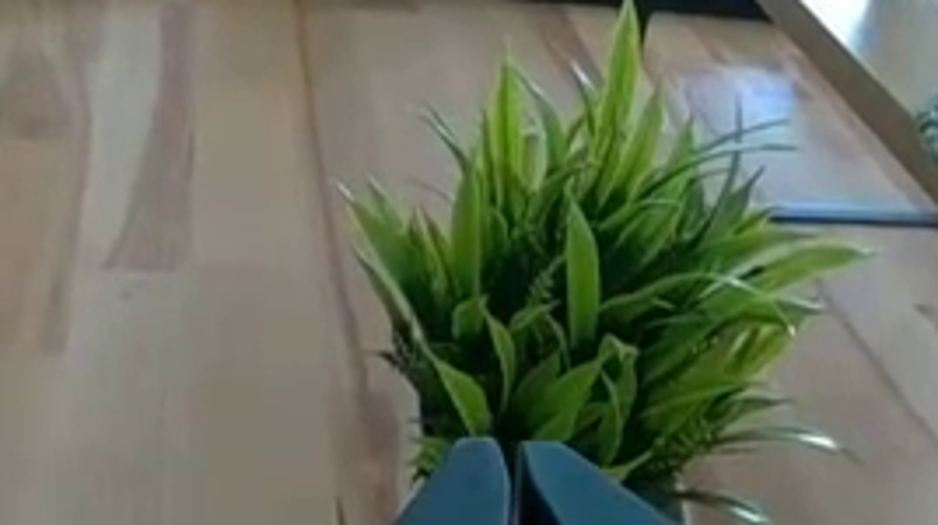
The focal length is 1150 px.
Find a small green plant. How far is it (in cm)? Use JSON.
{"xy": [596, 313], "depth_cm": 24.5}
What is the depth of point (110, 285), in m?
0.421
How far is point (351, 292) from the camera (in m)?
0.441
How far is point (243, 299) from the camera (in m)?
0.428
